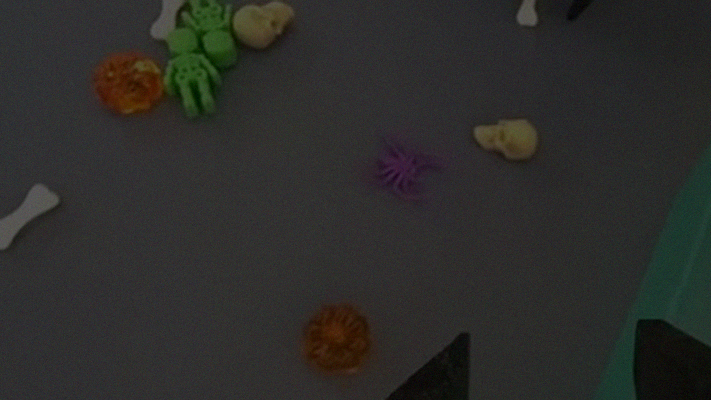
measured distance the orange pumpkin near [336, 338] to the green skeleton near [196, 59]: 0.120 m
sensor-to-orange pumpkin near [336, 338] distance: 0.220 m
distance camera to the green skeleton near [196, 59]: 0.264 m
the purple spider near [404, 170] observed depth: 0.252 m
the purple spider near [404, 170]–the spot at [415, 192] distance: 0.009 m
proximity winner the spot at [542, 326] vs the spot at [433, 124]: The spot at [542, 326]
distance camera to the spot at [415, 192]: 0.252 m
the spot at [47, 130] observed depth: 0.261 m
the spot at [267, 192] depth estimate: 0.251 m
